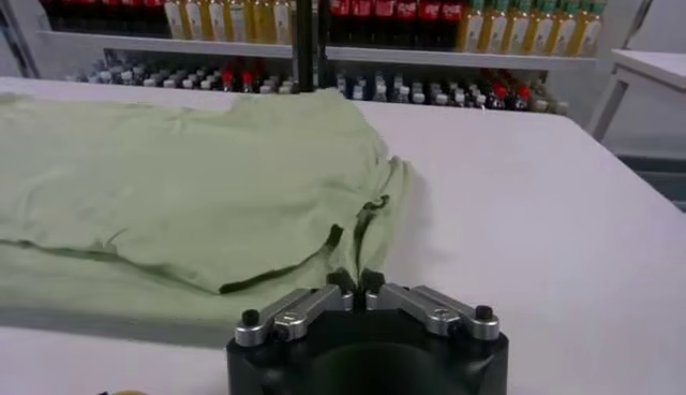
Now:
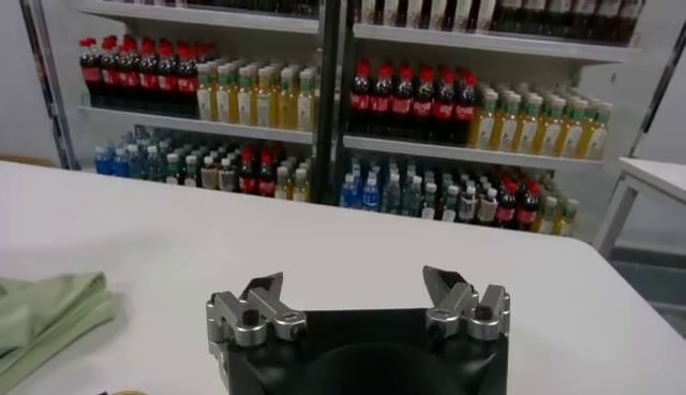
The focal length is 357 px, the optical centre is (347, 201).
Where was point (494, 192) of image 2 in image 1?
[483, 98]
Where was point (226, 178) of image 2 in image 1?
hidden
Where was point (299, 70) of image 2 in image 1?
out of view
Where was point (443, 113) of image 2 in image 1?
[429, 13]
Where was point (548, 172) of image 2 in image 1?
[539, 77]
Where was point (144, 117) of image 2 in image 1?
[111, 39]
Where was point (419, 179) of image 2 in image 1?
[406, 90]
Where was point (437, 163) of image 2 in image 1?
[425, 73]
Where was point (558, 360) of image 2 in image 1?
[527, 206]
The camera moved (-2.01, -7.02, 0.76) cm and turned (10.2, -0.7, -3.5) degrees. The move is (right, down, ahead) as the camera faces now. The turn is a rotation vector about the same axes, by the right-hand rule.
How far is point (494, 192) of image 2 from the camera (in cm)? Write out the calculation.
In image 1: (483, 98)
Lens distortion: small
Without the rotation = (483, 98) rotated by (-10.2, 0.7, 3.5) degrees = (488, 172)
Shift in y = 172 - 192 = -20 px
Pixels from centre = 172 - 201 = -29 px
Depth = (focal length · move down - pixels from centre · move ahead) / shift = (357 · (-7.02) - (-29) · 0.76) / (-20) = (-2506.14 - (-22.04)) / (-20) = -2484.1 / (-20) = 124.2 cm
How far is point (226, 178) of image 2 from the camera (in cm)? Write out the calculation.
In image 1: hidden, so can't triangulate
Depth ≈ 134.1 cm
